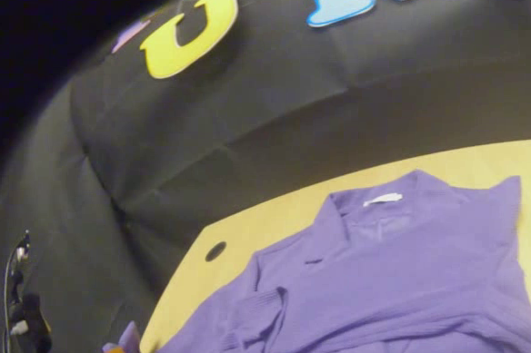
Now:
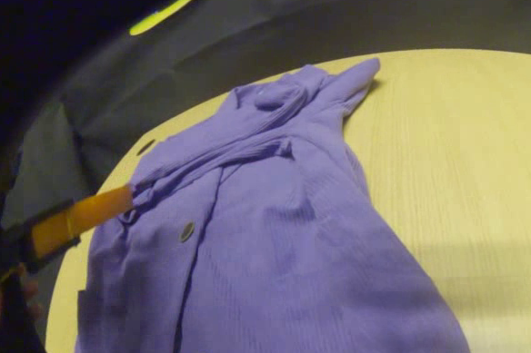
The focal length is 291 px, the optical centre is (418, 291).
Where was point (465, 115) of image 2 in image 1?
out of view
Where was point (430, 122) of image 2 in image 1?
out of view
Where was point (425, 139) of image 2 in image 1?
out of view
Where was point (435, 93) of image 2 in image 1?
out of view
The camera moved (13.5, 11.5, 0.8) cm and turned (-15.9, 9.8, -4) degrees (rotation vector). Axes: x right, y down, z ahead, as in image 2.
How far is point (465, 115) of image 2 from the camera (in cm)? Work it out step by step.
Same point in image 1: out of view, so can't triangulate
Depth by eye ~ 24.8 cm
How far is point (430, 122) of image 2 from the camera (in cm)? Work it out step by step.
Same point in image 1: out of view, so can't triangulate
Depth by eye ~ 24.4 cm
